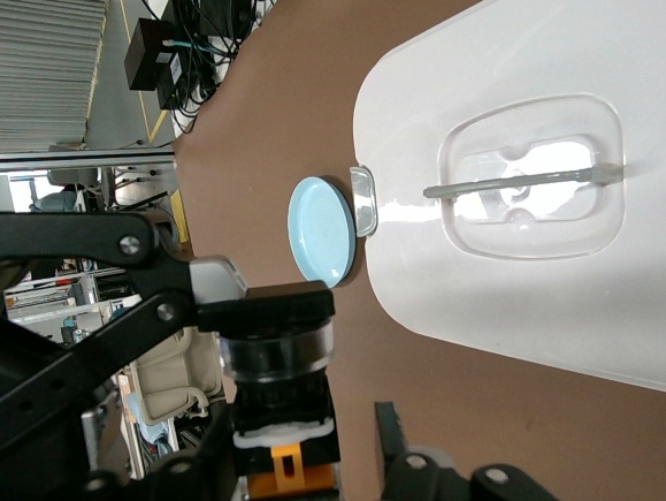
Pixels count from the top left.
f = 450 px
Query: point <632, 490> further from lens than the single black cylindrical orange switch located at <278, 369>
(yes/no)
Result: Yes
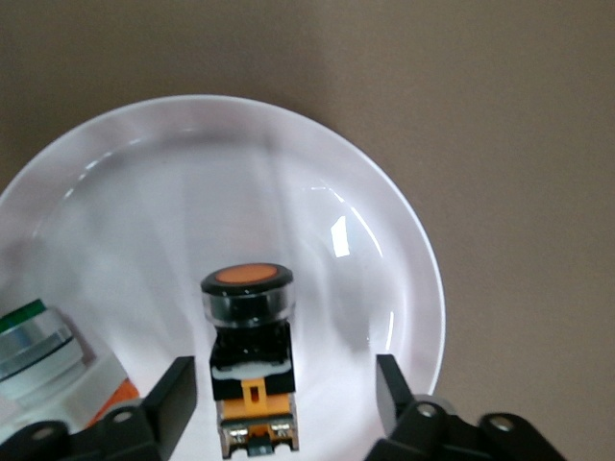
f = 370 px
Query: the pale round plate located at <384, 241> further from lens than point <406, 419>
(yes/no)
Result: Yes
